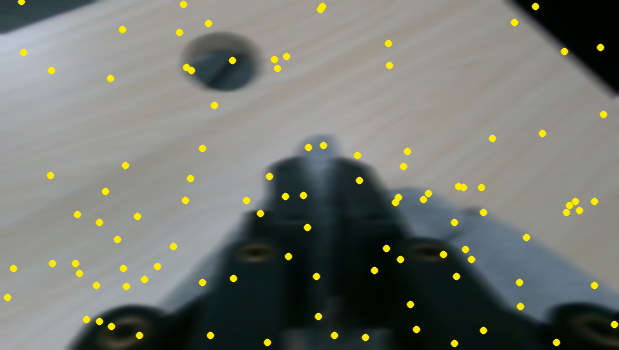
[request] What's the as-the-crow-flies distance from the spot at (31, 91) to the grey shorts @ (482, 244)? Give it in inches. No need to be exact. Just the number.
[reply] 11
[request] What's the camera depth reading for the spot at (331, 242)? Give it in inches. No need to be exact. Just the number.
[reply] 4
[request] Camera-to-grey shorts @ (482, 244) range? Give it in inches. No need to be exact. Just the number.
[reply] 10
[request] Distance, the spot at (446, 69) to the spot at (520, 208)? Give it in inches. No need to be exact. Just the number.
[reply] 5
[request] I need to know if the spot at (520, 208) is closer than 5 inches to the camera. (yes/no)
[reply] No
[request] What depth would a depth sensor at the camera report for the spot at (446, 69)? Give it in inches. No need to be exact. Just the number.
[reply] 12
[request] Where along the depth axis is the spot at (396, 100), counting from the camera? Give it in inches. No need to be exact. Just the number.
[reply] 11
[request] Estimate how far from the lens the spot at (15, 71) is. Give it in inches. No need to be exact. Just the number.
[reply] 9
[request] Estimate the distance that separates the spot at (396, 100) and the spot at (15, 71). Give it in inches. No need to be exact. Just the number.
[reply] 10
